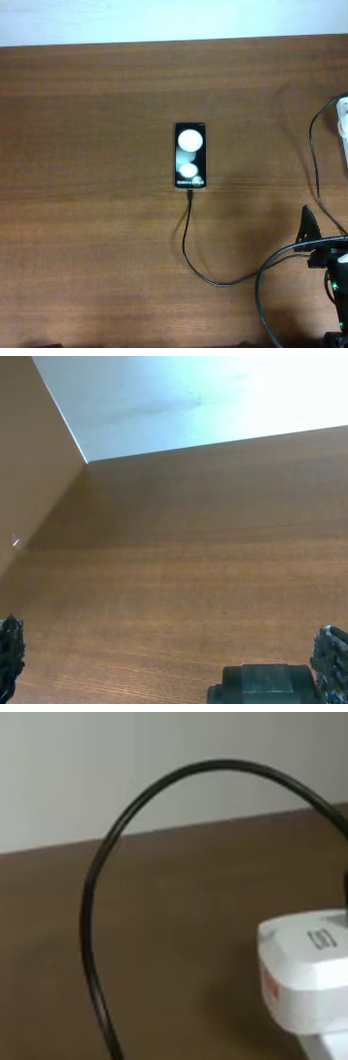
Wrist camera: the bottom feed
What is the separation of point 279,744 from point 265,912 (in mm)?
172

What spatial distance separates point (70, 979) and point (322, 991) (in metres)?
0.157

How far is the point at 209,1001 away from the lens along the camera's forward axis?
0.422m

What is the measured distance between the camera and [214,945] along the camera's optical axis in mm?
472

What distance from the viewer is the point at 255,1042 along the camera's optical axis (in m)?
0.391

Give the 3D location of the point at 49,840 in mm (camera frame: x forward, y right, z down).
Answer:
(620, -100, -37)

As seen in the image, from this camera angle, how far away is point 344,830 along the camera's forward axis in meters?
0.352

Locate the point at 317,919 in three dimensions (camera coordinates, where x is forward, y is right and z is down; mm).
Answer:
(373, 62, 16)

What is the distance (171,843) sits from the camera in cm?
61.0

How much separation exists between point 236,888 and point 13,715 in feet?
0.674

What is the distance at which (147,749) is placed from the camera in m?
0.605

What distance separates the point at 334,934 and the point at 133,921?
6.69 inches

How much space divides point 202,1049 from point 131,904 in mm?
159

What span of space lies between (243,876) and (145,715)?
0.143 metres

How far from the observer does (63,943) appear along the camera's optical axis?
1.587 feet

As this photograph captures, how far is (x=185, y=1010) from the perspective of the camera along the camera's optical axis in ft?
1.364

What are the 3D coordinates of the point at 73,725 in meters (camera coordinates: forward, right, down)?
(0.586, -0.076, -0.119)

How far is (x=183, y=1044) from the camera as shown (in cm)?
39.1
